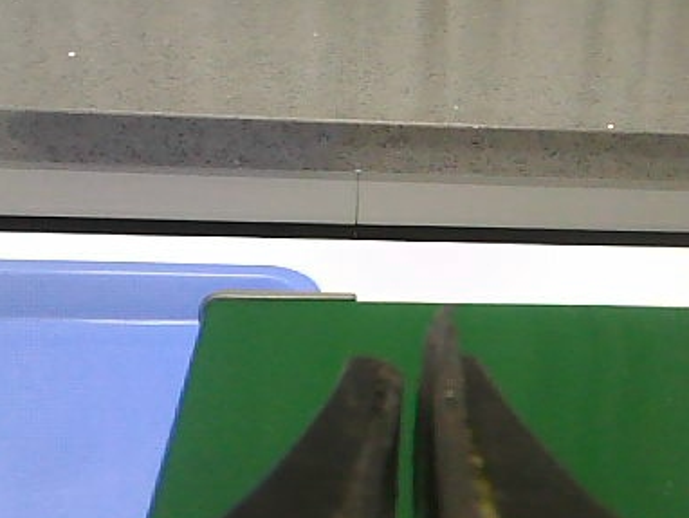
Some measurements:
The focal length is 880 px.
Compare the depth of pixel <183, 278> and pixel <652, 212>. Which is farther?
Pixel <652, 212>
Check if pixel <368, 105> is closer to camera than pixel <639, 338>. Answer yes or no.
No
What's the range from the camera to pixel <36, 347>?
21.1 inches
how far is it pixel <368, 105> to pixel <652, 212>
8.8 inches
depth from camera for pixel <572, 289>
23.6 inches
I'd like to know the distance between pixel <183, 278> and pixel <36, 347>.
3.5 inches
